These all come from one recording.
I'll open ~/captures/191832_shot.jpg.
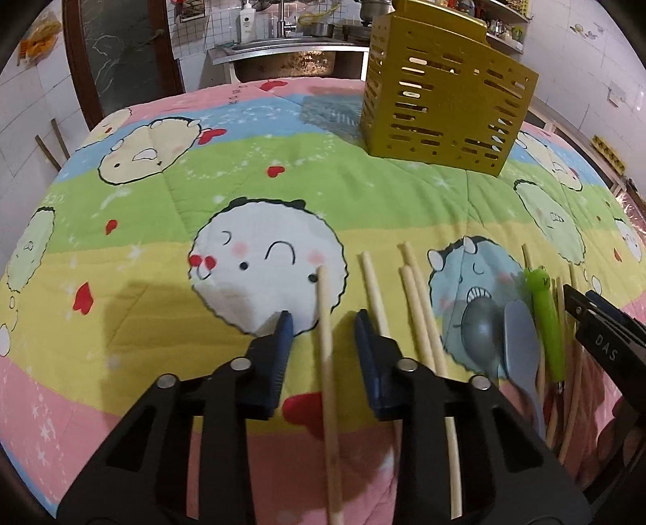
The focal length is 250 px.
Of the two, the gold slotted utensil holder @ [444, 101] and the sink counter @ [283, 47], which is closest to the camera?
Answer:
gold slotted utensil holder
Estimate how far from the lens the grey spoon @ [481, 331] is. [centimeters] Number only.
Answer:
10.7
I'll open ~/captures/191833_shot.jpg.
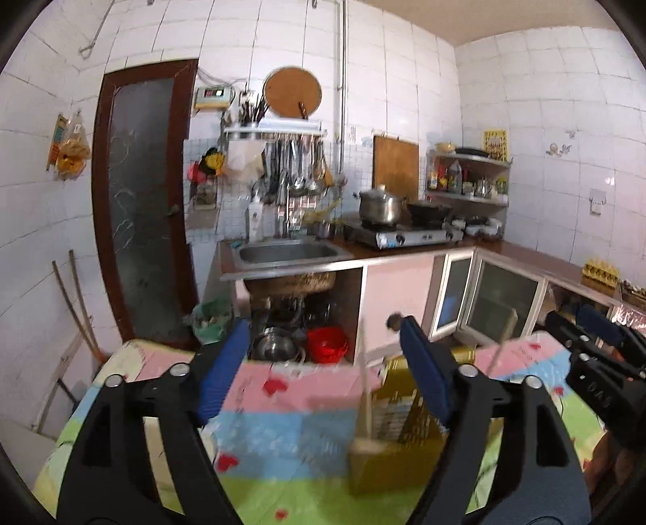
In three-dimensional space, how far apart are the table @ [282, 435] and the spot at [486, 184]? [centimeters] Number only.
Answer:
203.0
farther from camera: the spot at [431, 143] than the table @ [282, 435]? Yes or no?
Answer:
Yes
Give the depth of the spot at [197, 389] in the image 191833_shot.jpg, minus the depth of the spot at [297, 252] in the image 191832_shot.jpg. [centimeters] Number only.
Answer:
-7.7
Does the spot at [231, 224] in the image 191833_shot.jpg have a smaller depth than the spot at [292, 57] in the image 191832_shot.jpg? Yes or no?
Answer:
No
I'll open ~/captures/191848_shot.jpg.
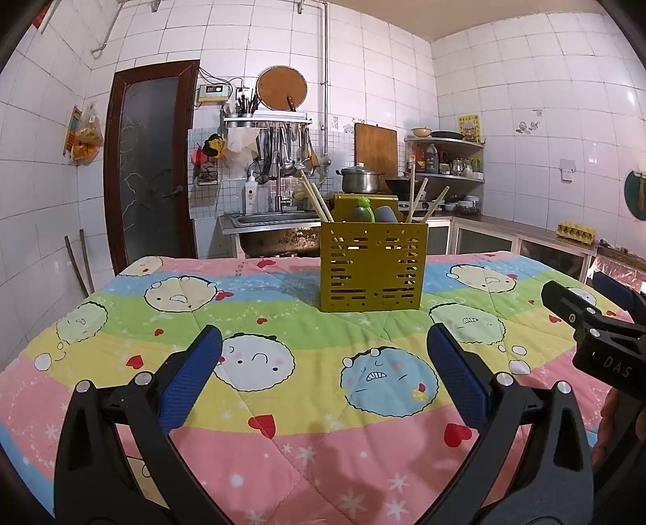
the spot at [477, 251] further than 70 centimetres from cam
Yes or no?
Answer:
Yes
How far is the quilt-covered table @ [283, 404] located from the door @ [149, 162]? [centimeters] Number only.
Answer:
167.1
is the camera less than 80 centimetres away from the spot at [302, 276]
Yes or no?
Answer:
Yes
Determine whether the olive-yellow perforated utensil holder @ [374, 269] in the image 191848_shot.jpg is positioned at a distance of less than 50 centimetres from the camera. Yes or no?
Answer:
Yes
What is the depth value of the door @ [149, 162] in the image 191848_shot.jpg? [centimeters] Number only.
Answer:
123.4
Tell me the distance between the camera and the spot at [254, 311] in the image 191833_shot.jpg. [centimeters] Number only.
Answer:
155.7
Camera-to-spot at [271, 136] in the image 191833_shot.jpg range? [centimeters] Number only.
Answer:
126.2
